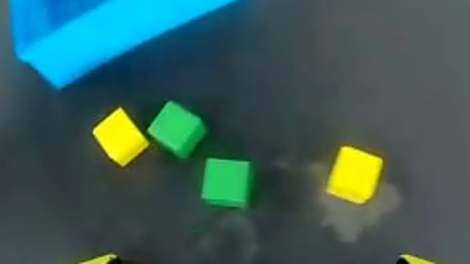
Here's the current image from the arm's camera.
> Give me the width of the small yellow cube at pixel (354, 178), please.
1.3 in.
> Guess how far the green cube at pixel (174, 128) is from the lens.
11.1 in.
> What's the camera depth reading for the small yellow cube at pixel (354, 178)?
10.2 in.
